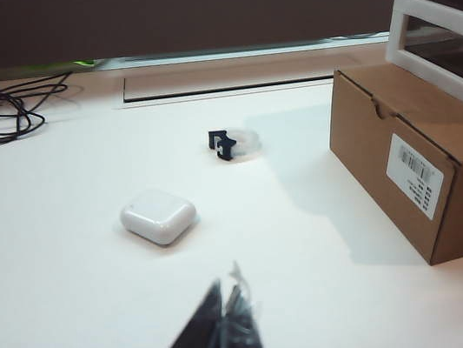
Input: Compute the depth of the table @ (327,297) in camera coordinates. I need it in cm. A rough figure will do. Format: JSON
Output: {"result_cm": 27}
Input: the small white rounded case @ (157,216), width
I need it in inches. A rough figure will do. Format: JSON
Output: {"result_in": 2}
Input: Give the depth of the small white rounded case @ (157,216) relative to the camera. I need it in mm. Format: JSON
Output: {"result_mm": 311}
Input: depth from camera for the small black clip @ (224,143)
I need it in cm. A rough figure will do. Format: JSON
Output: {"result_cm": 41}
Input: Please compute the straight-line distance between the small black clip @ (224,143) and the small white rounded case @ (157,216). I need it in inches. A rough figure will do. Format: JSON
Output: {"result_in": 5}
